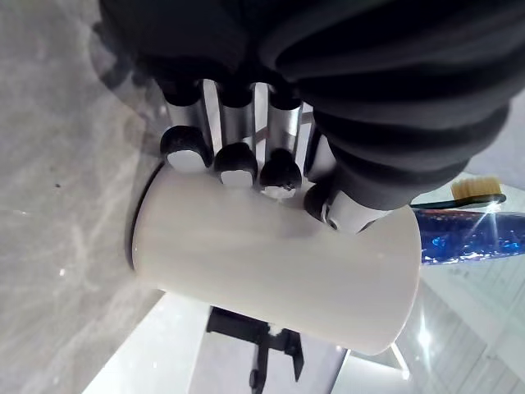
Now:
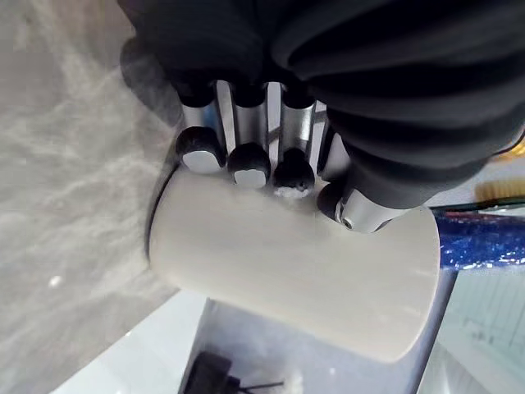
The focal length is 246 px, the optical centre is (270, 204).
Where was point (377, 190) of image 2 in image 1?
on the gripper
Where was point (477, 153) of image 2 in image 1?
on the gripper
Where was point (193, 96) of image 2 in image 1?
on the gripper
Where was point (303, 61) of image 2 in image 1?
on the gripper
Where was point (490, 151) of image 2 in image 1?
on the gripper
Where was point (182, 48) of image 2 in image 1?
on the gripper
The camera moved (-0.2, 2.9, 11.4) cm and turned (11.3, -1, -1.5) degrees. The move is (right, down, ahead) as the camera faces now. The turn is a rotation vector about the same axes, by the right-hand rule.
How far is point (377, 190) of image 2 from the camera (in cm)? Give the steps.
In image 1: it moves with the camera, so can't triangulate
Depth by eye ≈ 7.5 cm
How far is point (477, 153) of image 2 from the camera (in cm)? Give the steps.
In image 1: it moves with the camera, so can't triangulate
Depth by eye ≈ 5.3 cm
